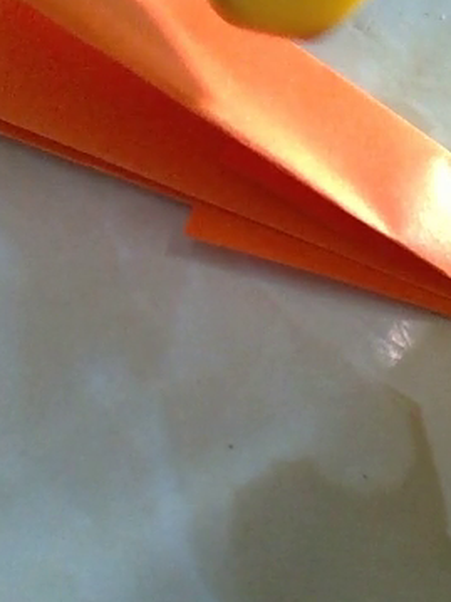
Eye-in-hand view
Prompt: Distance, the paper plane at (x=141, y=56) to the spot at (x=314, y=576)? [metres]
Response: About 0.077 m

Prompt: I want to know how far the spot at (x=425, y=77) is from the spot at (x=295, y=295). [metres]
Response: About 0.060 m

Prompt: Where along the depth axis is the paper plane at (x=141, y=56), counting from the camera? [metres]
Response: About 0.102 m

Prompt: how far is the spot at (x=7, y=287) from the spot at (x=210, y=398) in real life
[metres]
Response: About 0.027 m

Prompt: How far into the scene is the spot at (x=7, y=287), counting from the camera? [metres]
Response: About 0.079 m

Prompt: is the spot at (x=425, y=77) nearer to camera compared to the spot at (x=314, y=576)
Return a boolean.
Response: False

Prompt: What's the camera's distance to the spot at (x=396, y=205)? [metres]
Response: About 0.092 m

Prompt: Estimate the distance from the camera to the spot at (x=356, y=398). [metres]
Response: About 0.076 m

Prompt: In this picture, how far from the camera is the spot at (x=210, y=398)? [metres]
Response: About 0.074 m

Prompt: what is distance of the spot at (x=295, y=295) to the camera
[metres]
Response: About 0.084 m

